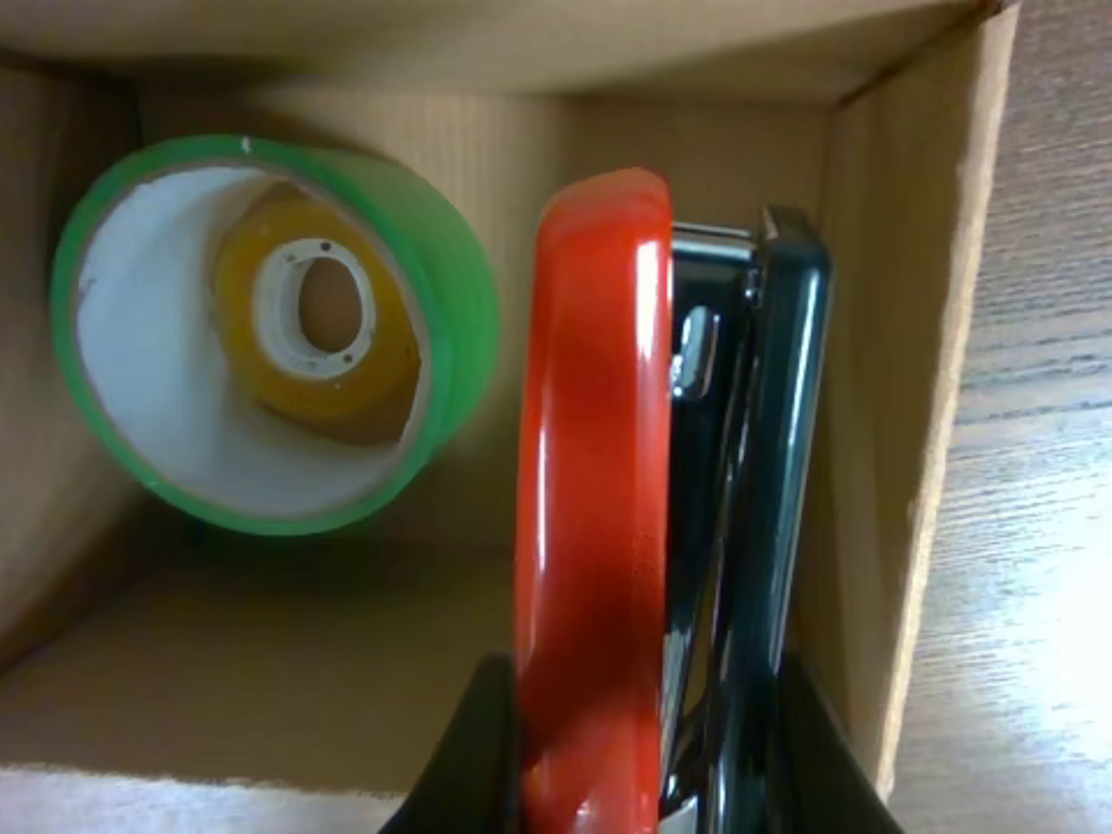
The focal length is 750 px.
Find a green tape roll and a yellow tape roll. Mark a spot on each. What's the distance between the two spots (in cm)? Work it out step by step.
Green tape roll: at (265, 478), depth ≈ 18.9 cm
Yellow tape roll: at (341, 392), depth ≈ 20.5 cm
Offset across the image ≈ 2.6 cm
Depth offset = 20.5 − 18.9 = 1.6 cm
Distance = √(offset across the image² + depth offset²) = √(2.6² + 1.6²) = 3.1 cm
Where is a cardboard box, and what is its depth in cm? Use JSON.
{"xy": [244, 659], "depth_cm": 17.3}
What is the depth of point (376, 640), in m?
0.18
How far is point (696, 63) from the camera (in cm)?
15.1
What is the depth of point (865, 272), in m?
0.15
